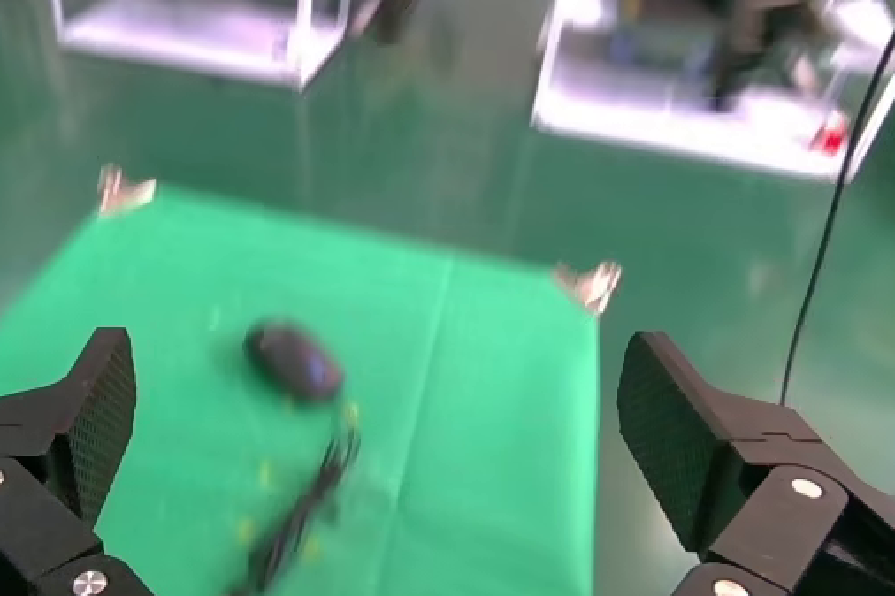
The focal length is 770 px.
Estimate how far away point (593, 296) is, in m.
0.816
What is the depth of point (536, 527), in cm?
60.9
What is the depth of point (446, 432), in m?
0.673
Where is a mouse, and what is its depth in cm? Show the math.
Pixel: (294, 363)
Edge pixels: (274, 382), (313, 339)
Apparent size = sqrt((313 - 274)**2 + (382 - 339)**2) = 58 px
Physical size ~ 5.4 cm
Distance from the camera = focal length * physical size / apparent size = 770 * 5.4 / 58 = 71.7 cm
